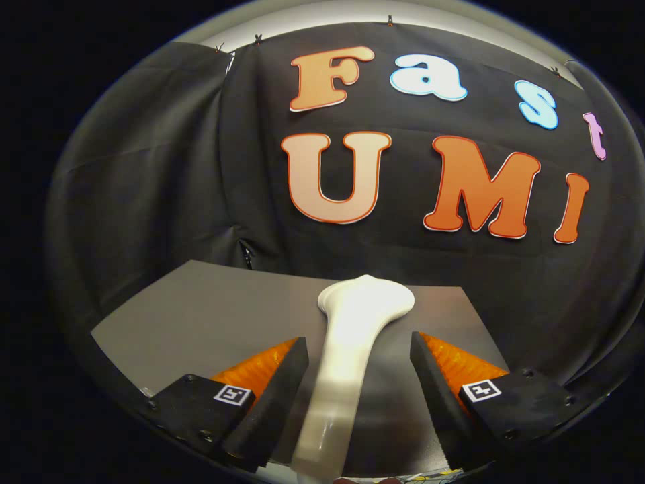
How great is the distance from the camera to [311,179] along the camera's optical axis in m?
0.680

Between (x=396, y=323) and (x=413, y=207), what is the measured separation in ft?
1.492

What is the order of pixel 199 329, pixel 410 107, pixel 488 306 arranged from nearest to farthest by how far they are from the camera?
1. pixel 199 329
2. pixel 410 107
3. pixel 488 306

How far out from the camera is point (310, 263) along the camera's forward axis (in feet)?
2.619

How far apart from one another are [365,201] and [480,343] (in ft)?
1.770

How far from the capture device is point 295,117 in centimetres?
62.8

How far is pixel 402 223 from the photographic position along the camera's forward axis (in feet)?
2.022

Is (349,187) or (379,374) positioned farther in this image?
(349,187)

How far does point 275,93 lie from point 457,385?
3.027ft

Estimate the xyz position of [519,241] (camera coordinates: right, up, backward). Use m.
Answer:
(0.607, 0.010, -0.484)

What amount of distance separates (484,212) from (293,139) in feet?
2.141

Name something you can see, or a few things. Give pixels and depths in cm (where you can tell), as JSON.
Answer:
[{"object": "grey table", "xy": [193, 323], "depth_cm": 23.3}, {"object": "white garment steamer", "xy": [354, 336]}]

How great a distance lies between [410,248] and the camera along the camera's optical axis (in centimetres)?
63.1

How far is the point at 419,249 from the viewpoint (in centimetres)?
62.2

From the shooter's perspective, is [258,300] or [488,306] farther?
[488,306]

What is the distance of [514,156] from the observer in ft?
1.371

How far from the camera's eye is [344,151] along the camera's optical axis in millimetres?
612

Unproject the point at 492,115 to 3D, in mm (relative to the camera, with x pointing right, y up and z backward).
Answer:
(484, 459, -407)
